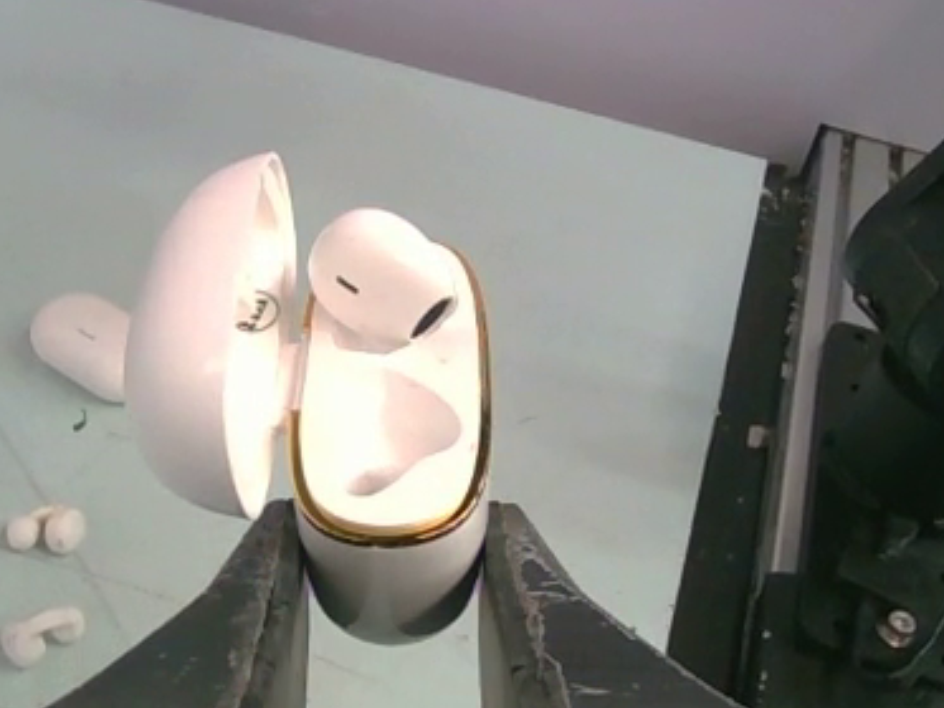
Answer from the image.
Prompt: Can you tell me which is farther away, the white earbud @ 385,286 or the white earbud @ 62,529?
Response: Depth comparison of the white earbud @ 385,286 and the white earbud @ 62,529: the farther is the white earbud @ 62,529.

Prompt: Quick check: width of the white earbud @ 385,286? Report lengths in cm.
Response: The white earbud @ 385,286 is roughly 1.8 centimeters across.

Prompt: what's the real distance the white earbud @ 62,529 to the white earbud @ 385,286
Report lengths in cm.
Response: Between the white earbud @ 62,529 and the white earbud @ 385,286, the distance is 30.0 centimeters.

